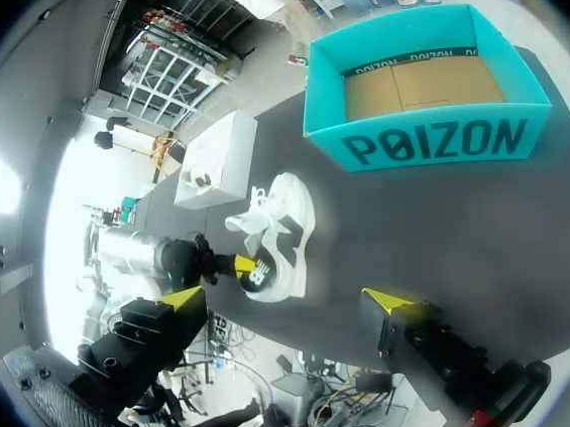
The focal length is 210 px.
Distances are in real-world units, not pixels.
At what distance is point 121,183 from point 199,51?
3.031m

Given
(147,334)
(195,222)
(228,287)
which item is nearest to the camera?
(147,334)

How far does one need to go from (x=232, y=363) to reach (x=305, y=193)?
6.334 feet

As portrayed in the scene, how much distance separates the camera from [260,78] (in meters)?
2.374

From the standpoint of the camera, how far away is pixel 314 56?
0.369 metres

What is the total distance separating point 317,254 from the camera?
44.3 cm

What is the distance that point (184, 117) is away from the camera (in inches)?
162.71

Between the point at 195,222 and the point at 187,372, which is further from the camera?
the point at 187,372

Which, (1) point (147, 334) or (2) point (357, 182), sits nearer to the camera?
(1) point (147, 334)

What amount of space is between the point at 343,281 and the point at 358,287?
0.113 ft

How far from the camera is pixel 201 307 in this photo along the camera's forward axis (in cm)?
10.5

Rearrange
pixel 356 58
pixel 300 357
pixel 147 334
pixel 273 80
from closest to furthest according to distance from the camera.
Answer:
pixel 147 334 → pixel 356 58 → pixel 300 357 → pixel 273 80

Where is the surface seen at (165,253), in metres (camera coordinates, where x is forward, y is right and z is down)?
(0.382, -0.243, 0.081)

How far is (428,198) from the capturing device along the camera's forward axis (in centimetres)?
31.2

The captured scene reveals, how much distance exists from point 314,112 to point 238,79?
3241 mm

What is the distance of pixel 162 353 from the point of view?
0.202 feet

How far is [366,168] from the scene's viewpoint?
1.292ft

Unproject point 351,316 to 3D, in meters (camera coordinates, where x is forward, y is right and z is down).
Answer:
(0.360, 0.127, 0.198)

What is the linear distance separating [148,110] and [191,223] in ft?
15.550

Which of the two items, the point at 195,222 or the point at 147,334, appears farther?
the point at 195,222

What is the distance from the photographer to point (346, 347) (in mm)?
348

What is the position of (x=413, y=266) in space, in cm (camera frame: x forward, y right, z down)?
(30.9, 21.9, 9.0)

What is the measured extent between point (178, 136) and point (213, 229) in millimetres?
4544
